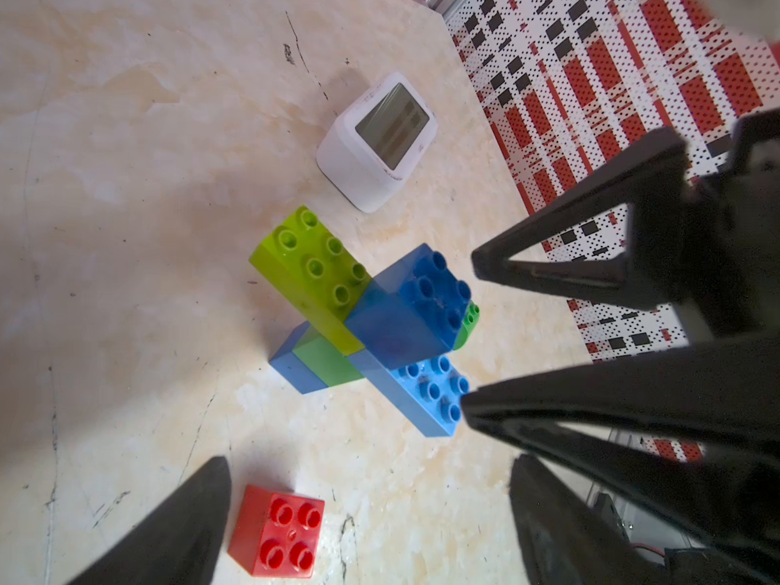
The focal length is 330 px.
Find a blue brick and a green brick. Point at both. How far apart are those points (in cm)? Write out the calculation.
Blue brick: pixel (406, 317), depth ~ 12.6 cm
Green brick: pixel (301, 258), depth ~ 14.5 cm
Gap across the image ~ 4.9 cm
Depth gap = 14.5 - 12.6 = 1.9 cm
Total distance = sqrt(gap across the image**2 + depth gap**2) = sqrt(4.9**2 + 1.9**2) = 5.3 cm
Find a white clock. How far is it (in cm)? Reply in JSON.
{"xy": [380, 137], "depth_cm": 28.9}
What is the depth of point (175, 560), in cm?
7.0
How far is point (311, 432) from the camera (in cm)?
22.4
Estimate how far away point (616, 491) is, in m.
0.090
